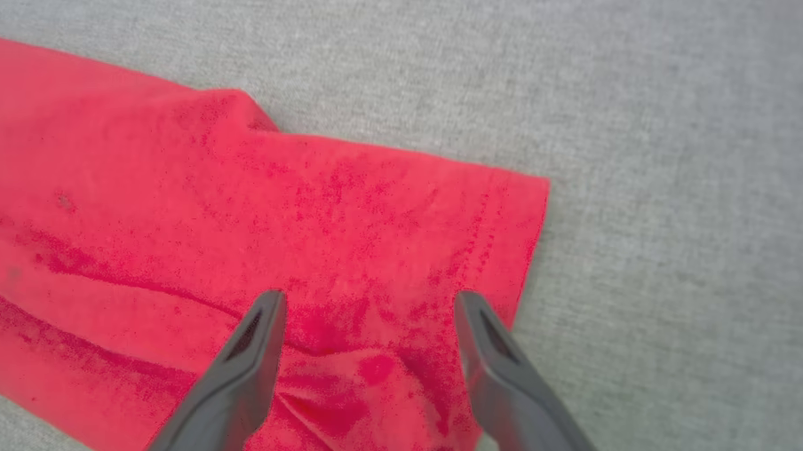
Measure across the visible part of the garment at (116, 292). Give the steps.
True size ≈ 13.4 cm
Edges: (75, 437), (177, 84)
Size in pixels = √((177 − 75)² + (437 − 84)²) = 367 px
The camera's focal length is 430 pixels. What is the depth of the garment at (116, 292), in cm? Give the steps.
Depth = focal length × true size / size in pixels = 430 × 13.4 / 367 = 15.7 cm
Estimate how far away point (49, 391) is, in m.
0.16
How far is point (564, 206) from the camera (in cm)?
13.3
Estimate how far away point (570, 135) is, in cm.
13.8
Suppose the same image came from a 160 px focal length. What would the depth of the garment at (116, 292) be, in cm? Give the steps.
Depth = focal length × true size / size in pixels = 160 × 13.4 / 367 = 5.8 cm
